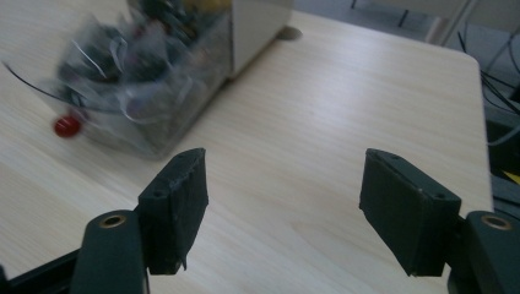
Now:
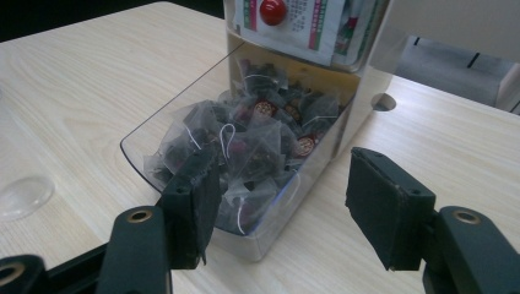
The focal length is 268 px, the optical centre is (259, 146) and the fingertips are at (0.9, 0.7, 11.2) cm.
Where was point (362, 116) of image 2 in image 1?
[259, 38]
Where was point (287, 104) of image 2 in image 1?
[184, 25]
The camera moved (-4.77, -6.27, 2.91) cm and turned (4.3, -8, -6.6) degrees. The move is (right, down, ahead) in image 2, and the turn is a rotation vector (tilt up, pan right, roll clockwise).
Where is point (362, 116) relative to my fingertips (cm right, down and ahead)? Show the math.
Same point in image 1: (259, 38)
Lens distortion: small
With the camera's turn undone = (259, 38) rotated by (-4.3, 8, 6.6) degrees = (307, 62)
Shift in x = 307 - 362 = -55 px
Pixels from centre = 307 - 259 = 48 px
Depth = (focal length * move right - pixels from centre * move ahead) / shift = (268 * (-4.77) - 48 * 2.91) / (-55) = (-1278.36 - 139.68) / (-55) = -1418.04 / (-55) = 25.8 cm
Right of the camera = (x - centre x) * depth / focal length = (362 - 259) * 25.8 / 268 = 9.9 cm
Down from the camera = (y - centre y) * depth / focal length = (116 - 146) * 25.8 / 268 = -2.9 cm
Offset = (right, down, depth) - fingertips = (9.9, -2.9, 25.8) - (0.9, 0.7, 11.2) = (9.0, -3.6, 14.6) cm
Is that point where the fingertips would close? no
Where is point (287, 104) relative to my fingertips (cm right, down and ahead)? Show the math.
Same point in image 1: (184, 25)
Lens distortion: small
With the camera's turn undone = (184, 25) rotated by (-4.3, 8, 6.6) degrees = (237, 46)
Shift in y = 46 - 104 = -58 px
Pixels from centre = 46 - 146 = -100 px
Depth = (focal length * move down - pixels from centre * move ahead) / shift = (268 * (-6.27) - (-100) * 2.91) / (-58) = (-1680.36 - (-291)) / (-58) = -1389.36 / (-58) = 24.0 cm
Right of the camera = (x - centre x) * depth / focal length = (287 - 259) * 24.0 / 268 = 2.5 cm
Down from the camera = (y - centre y) * depth / focal length = (104 - 146) * 24.0 / 268 = -3.8 cm
Offset = (right, down, depth) - fingertips = (2.5, -3.8, 24.0) - (0.9, 0.7, 11.2) = (1.6, -4.5, 12.8) cm
Is that point where the fingertips would close? no
